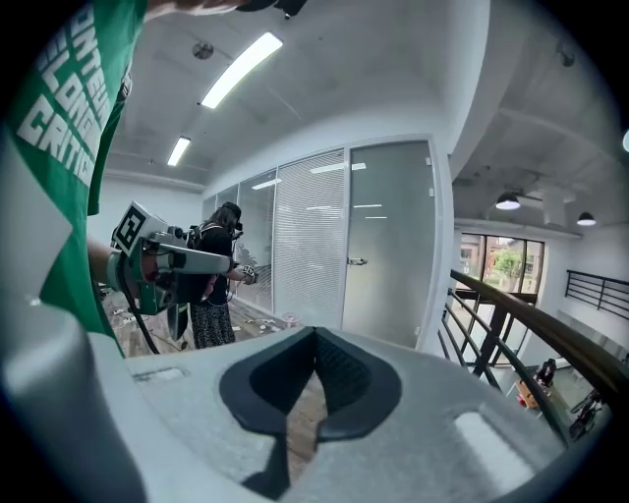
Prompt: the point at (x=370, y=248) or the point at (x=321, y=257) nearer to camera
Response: the point at (x=370, y=248)

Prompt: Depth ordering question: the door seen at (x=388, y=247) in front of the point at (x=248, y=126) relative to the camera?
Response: yep

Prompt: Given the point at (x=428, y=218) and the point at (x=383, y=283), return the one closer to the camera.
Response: the point at (x=428, y=218)

